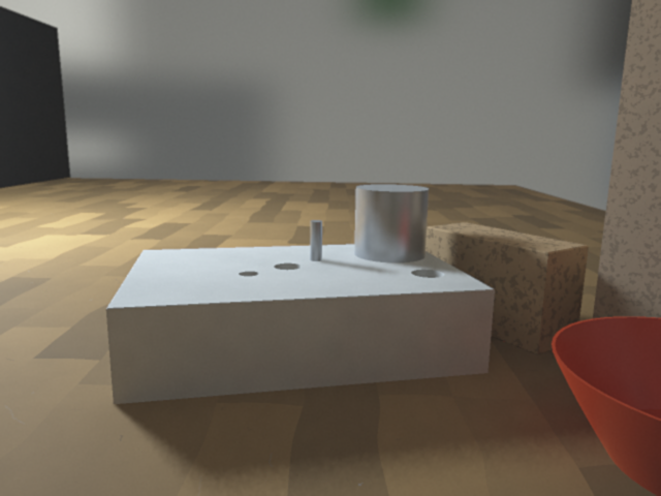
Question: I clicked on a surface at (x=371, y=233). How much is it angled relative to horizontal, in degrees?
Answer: 90

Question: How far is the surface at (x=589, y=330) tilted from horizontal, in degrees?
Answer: 63

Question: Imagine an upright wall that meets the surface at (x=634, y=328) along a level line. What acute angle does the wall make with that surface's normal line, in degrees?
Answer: 63

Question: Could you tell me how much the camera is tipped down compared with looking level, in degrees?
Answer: 12

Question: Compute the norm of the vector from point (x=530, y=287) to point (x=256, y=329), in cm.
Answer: 14.8

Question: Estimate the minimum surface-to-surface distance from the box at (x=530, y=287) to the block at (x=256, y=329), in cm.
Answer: 0.4

